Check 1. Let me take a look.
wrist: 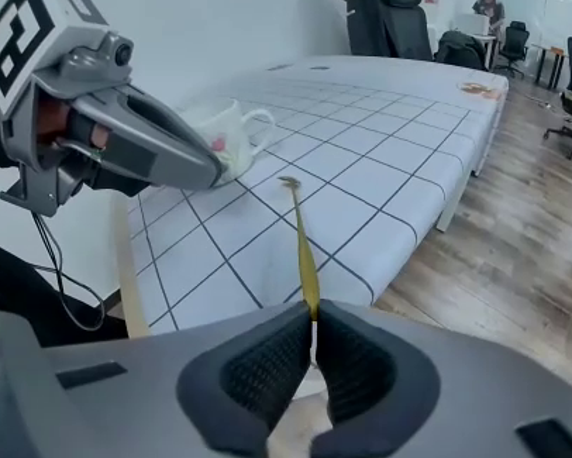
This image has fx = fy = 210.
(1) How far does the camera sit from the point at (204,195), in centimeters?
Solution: ~27.3 centimeters
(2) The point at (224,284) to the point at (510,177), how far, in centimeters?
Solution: ~177.9 centimeters
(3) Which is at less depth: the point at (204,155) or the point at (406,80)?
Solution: The point at (204,155)
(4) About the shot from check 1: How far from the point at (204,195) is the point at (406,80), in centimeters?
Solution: ~54.0 centimeters
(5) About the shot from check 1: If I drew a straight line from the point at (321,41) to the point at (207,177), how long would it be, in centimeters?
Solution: ~137.6 centimeters
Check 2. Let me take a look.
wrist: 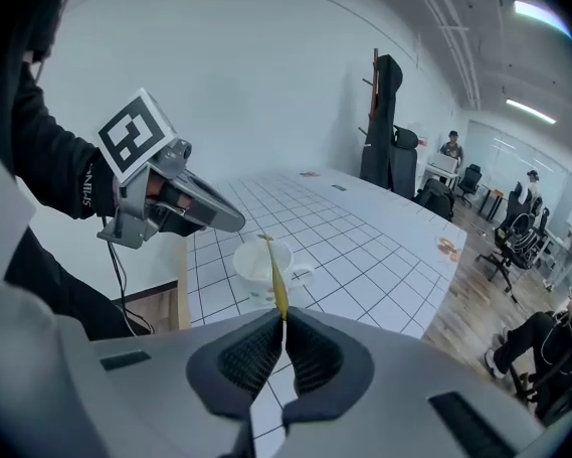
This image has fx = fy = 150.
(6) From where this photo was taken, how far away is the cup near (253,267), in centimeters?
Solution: ~27.6 centimeters
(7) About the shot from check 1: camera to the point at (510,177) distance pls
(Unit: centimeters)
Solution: ~94.4 centimeters
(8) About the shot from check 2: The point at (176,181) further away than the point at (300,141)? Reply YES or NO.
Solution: NO
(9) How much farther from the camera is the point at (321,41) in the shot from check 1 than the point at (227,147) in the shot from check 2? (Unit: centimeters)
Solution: 16.6 centimeters
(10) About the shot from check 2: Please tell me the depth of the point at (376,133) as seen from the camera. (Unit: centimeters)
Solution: ~88.5 centimeters
